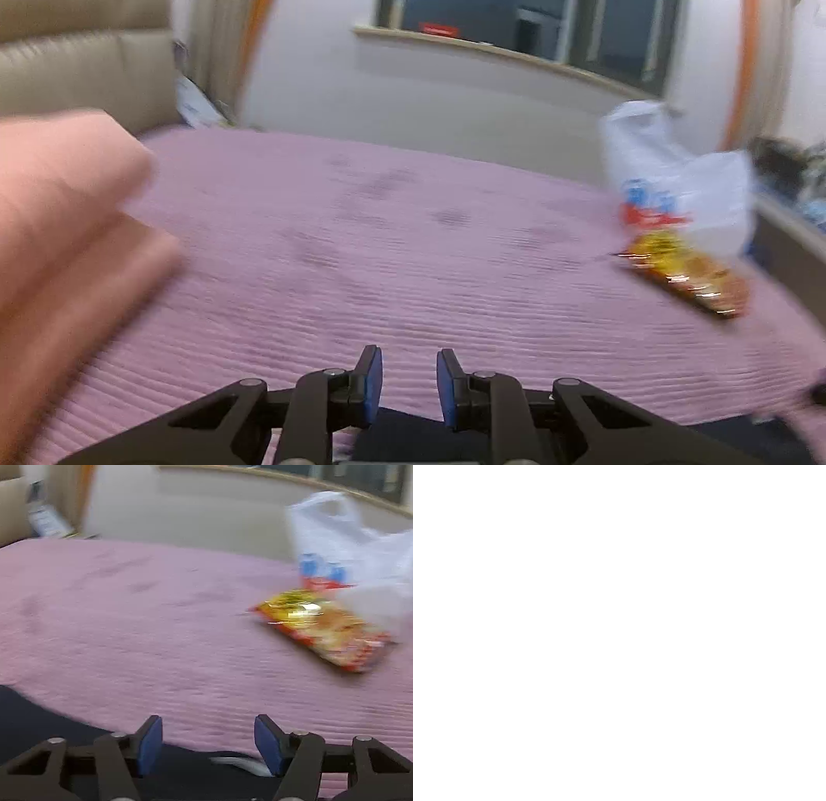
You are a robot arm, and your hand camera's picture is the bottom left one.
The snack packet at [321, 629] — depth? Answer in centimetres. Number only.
50.9
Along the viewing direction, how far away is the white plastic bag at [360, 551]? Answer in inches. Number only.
28.6
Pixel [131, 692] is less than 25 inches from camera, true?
yes
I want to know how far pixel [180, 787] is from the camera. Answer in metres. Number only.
0.249
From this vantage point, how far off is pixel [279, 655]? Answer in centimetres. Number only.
50.5
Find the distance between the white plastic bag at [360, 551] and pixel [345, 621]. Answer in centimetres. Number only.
34.7
